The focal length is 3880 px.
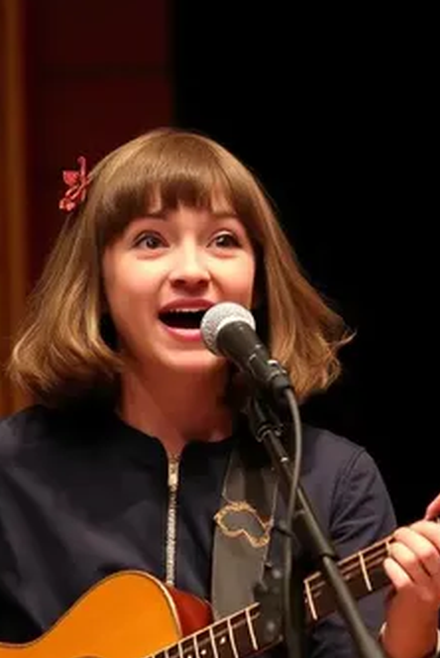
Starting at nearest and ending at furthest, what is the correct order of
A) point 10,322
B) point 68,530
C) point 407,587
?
point 407,587 → point 68,530 → point 10,322

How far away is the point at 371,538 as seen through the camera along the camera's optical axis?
17.9ft

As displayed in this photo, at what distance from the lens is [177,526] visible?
5.51 meters

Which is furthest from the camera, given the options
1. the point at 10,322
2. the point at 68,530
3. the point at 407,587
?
the point at 10,322

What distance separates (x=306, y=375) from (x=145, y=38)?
4.26 m

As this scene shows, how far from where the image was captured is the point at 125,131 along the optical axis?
986 cm

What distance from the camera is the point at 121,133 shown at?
986 centimetres

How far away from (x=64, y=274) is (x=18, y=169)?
12.9ft

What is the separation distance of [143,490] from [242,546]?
0.24m

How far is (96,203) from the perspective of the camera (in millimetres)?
5817

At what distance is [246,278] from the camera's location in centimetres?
562

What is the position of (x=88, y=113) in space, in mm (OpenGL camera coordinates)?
(-337, 549, -9918)

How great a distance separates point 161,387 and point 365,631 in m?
1.69

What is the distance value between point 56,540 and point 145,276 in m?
0.40

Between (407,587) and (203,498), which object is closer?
(407,587)

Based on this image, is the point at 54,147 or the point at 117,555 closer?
the point at 117,555

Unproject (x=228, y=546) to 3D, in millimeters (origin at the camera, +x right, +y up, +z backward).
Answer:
(12, -302, -5393)

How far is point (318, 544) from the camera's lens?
4251mm

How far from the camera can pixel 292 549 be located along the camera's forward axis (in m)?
4.29

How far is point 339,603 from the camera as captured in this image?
4.09m

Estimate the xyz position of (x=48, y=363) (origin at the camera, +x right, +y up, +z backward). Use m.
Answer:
(-0.25, -0.05, -5.76)

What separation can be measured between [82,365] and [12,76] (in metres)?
4.18

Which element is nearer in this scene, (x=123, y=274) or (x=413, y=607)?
(x=413, y=607)
